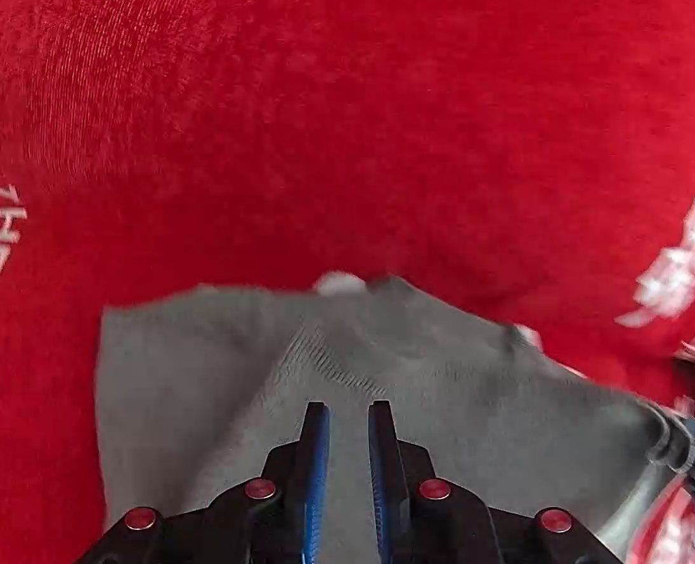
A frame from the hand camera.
Operator: Find the distance between the point at (593,355) and the camera. Measure in cm. Return JSON.
Robot: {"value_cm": 40.1}
Operator: Depth to the point at (286,514), please. Measure in cm. Return JSON.
Robot: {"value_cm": 7.2}
Operator: Quick check: how far is the point at (161,300) from the grey ribbed knit garment seen at (194,386)? Measure in cm. Return JSON.
Robot: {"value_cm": 5.8}
Operator: quick check: the grey ribbed knit garment seen at (194,386) or the point at (243,215) closer to cam? Return JSON.
Robot: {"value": "grey ribbed knit garment seen at (194,386)"}
Operator: For the point at (163,334) and the point at (137,0), how much farther from the camera is the first? Measure in cm. Return JSON.
Robot: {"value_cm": 9.2}
Operator: In this picture, how far from the camera is the point at (161,300)? Measure in cm. Return JSON.
Robot: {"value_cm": 21.6}
